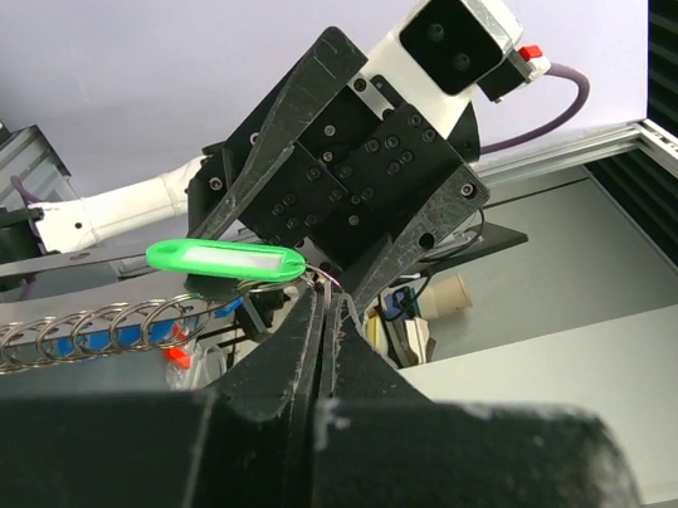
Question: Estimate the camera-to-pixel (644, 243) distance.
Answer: 326.8 centimetres

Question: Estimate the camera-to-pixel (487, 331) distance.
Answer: 305.7 centimetres

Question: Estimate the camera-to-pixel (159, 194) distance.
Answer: 55.8 centimetres

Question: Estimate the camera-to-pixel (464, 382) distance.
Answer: 257.6 centimetres

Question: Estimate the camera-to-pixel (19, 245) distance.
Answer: 49.0 centimetres

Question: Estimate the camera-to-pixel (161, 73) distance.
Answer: 72.0 centimetres

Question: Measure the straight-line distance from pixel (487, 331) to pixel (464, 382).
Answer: 58.1 centimetres

